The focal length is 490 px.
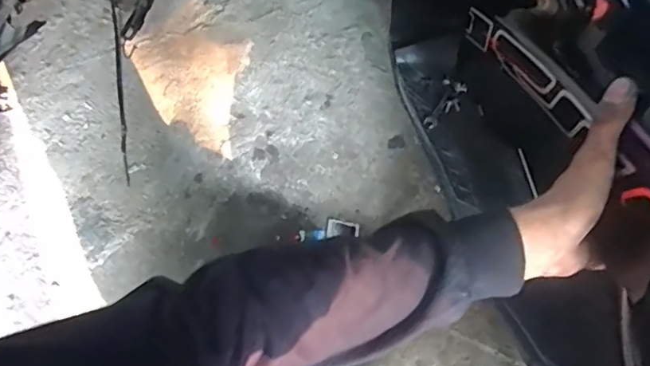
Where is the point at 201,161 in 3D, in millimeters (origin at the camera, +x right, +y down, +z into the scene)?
(-248, -43, 961)

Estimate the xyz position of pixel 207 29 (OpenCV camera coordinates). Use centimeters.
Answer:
(-27.0, -35.2, 110.7)

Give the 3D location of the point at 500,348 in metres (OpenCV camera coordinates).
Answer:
(0.289, 0.276, 0.843)

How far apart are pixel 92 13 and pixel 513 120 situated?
923 mm

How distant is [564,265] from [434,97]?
43.2 centimetres

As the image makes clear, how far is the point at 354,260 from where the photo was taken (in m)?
0.338

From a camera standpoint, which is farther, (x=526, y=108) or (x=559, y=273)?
(x=526, y=108)

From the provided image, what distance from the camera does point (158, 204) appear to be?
2.994ft

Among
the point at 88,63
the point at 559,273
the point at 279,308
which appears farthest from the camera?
the point at 88,63

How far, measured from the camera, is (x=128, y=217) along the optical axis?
0.900 m

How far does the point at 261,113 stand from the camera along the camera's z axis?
1.015m

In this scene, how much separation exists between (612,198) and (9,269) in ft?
3.007

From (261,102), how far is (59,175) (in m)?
0.432

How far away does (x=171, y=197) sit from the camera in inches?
36.14

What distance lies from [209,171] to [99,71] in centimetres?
34.0

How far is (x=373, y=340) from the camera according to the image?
36.3 centimetres

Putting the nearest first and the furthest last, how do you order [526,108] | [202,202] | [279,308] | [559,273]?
[279,308]
[559,273]
[526,108]
[202,202]

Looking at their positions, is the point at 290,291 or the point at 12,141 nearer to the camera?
the point at 290,291

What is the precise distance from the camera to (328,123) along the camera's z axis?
101.6 centimetres

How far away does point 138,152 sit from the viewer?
3.129 feet

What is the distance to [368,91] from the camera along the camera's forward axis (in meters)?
1.055

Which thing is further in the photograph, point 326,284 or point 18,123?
point 18,123

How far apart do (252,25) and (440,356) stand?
77.9 centimetres
